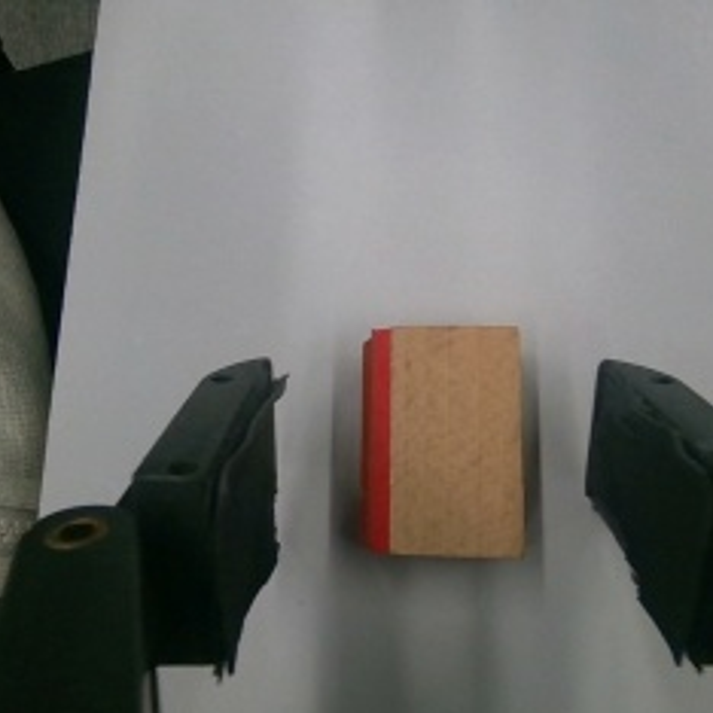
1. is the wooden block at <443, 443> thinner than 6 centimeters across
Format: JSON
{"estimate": true}
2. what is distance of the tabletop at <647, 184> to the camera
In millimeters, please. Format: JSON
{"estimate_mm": 121}
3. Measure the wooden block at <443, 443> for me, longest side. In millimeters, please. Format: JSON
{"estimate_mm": 35}
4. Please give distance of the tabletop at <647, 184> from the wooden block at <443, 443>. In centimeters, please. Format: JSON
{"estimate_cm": 6.3}
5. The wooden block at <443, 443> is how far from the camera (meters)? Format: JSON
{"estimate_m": 0.102}
